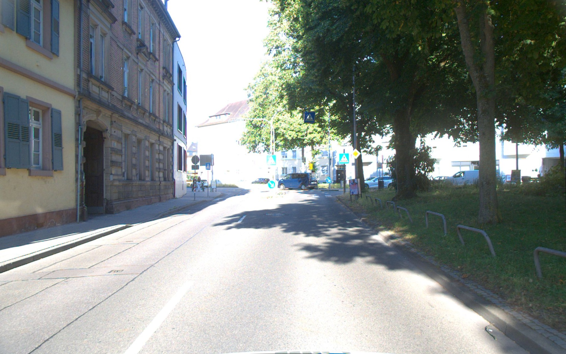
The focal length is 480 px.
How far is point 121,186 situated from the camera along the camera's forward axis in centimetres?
2186

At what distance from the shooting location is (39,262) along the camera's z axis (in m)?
9.46

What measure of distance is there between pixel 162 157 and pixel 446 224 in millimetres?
22182

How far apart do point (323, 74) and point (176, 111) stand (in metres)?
15.7

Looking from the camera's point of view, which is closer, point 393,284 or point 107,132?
point 393,284

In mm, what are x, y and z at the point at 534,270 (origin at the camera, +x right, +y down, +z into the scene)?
(3426, 1268, 6606)

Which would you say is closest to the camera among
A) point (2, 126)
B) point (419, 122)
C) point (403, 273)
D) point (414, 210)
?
point (403, 273)

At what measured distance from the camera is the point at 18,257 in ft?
30.8

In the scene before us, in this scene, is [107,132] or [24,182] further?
[107,132]

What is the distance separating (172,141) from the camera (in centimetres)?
3409

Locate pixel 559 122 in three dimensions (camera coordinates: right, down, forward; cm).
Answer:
(1646, -295, 2886)

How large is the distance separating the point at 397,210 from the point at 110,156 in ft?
40.3

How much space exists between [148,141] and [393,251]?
67.0ft

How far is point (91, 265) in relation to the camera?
28.5 feet

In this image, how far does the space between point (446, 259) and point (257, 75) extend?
201 ft

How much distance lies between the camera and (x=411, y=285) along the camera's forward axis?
677 cm

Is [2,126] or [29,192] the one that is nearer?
[2,126]

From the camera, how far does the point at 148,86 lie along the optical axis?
2744 cm

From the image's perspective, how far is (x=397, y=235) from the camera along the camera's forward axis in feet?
38.6

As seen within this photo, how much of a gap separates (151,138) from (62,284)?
21705 millimetres

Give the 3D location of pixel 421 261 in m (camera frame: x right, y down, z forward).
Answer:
(2.39, 1.48, 8.46)

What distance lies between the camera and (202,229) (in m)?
14.1

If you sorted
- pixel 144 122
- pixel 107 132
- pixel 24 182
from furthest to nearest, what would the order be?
pixel 144 122 → pixel 107 132 → pixel 24 182
